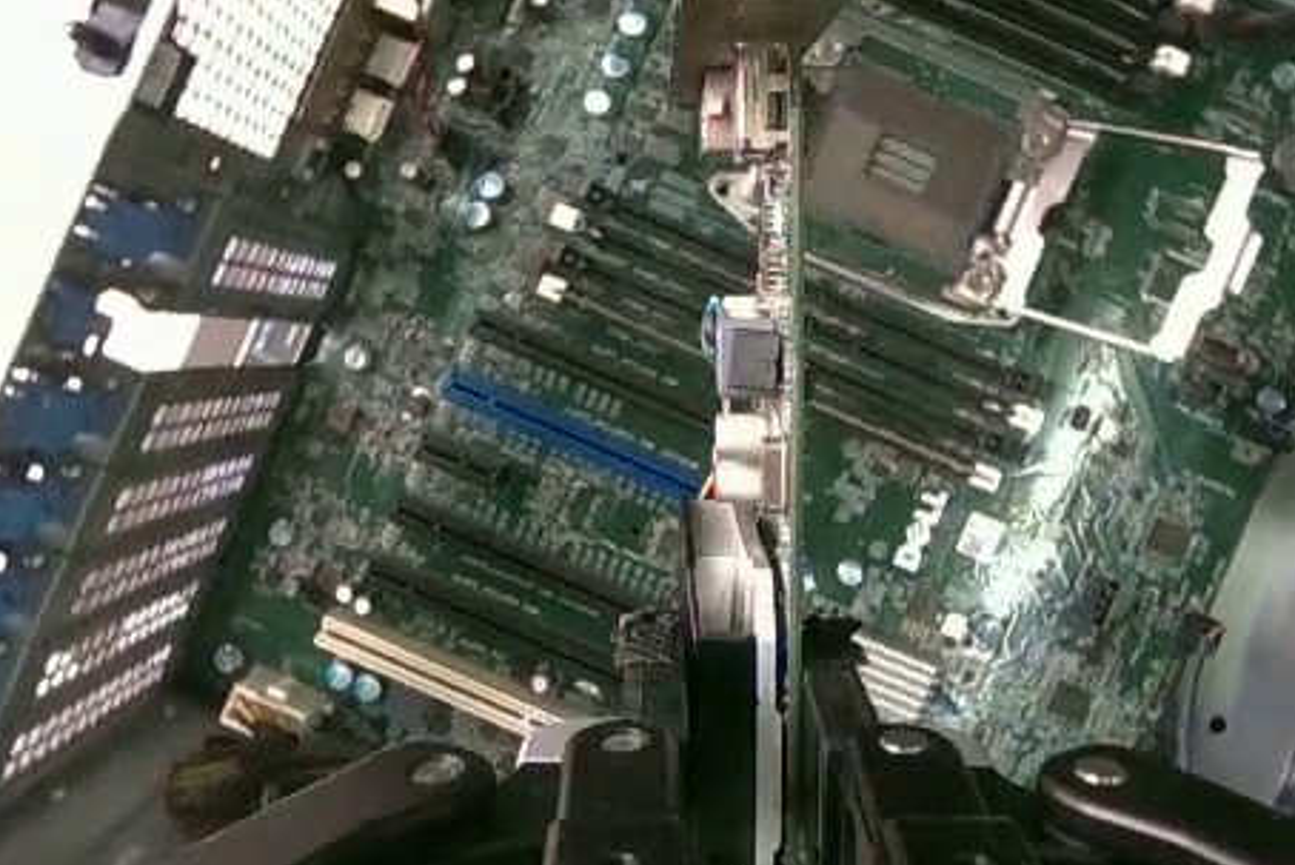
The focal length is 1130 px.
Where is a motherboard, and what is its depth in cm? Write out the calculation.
Pixel: (1051, 409)
Endpoints: (350, 195), (1238, 532)
Size in pixels = √((1238 - 350)² + (532 - 195)²) = 950 px
True size ≈ 29.3 cm
Distance from the camera = focal length · true size / size in pixels = 1130 · 29.3 / 950 = 34.9 cm
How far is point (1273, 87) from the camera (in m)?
0.347
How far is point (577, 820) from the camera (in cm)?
9.1
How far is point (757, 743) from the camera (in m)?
0.135
